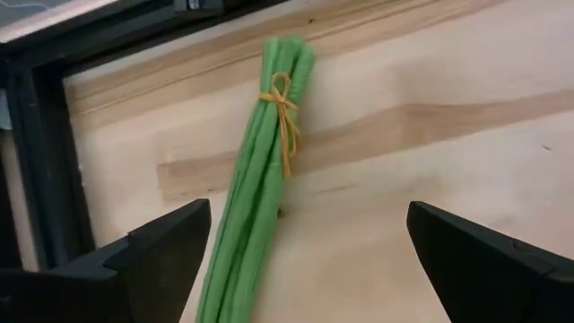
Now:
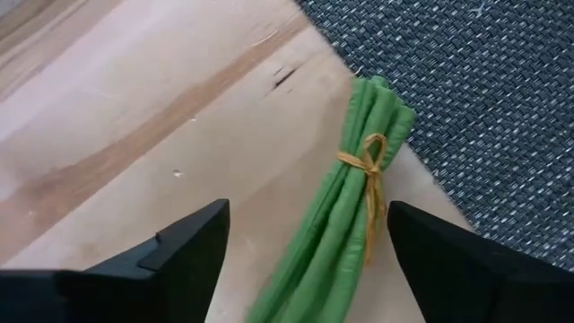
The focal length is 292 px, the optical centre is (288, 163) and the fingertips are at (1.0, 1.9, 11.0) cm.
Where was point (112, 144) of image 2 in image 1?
[499, 102]
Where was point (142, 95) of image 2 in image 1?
[549, 69]
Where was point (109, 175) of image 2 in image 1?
[484, 126]
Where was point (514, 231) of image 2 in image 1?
out of view
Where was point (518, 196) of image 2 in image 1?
out of view
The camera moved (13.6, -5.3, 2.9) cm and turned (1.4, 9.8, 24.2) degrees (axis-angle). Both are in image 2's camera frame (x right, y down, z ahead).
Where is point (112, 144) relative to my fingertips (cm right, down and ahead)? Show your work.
Match in image 1: (499, 102)
Lens distortion: small
Without the rotation = (499, 102) rotated by (-1.4, -9.8, -24.2) degrees = (394, 51)
Parallax in x = 394 - 112 = 282 px
Pixels from centre = 394 - 288 = 106 px
Depth = (focal length * move right - pixels from centre * move ahead) / parallax = (292 * 13.6 - 106 * 2.9) / 282 = (3971.2 - 307.4) / 282 = 3663.8 / 282 = 13.0 cm
Right of the camera ≈ -8.0 cm
Down from the camera ≈ -0.8 cm
From the fingertips = (right, down, depth) - fingertips = (-8.0, -0.8, 13.0) - (1.0, 1.9, 11.0) = (-9.0, -2.7, 2.0) cm
Between the fingers? no
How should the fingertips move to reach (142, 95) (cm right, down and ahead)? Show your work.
Match in image 1: (549, 69)
Lens distortion: small
Without the rotation = (549, 69) rotated by (-1.4, -9.8, -24.2) degrees = (420, 9)
Parallax in x = 420 - 142 = 278 px
Pixels from centre = 420 - 288 = 132 px
Depth = (focal length * move right - pixels from centre * move ahead) / parallax = (292 * 13.6 - 132 * 2.9) / 278 = (3971.2 - 382.8) / 278 = 3588.4 / 278 = 12.9 cm
Right of the camera ≈ -6.6 cm
Down from the camera ≈ -3.0 cm
From the fingertips = (right, down, depth) - fingertips = (-6.6, -3.0, 12.9) - (1.0, 1.9, 11.0) = (-7.6, -4.9, 1.9) cm
Between the fingers? no
